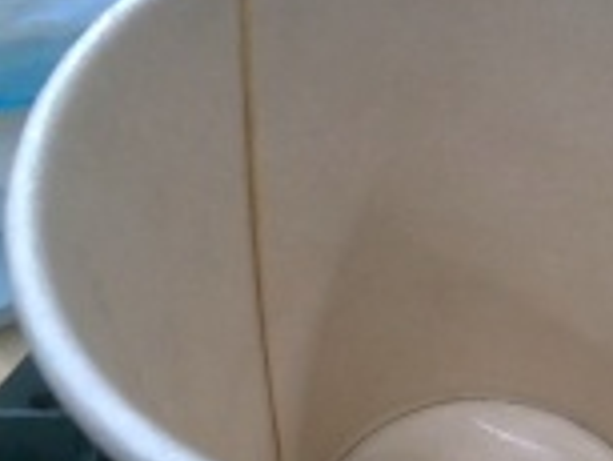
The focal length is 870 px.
Query: Check whether the distance from the camera to point x=42, y=418 is below 13 cm.
Result: yep
Query: Check whether the distance from the camera to point x=442, y=362 is below 7 cm.
Result: nope
Query: Check whether the distance from the camera to point x=534, y=386 is below 30 cm.
Result: yep
Query: Check whether the distance from the camera to point x=190, y=322 is below 20 cm.
Result: yep
Query: Check whether the distance from the camera to point x=414, y=414 is below 7 cm.
Result: nope
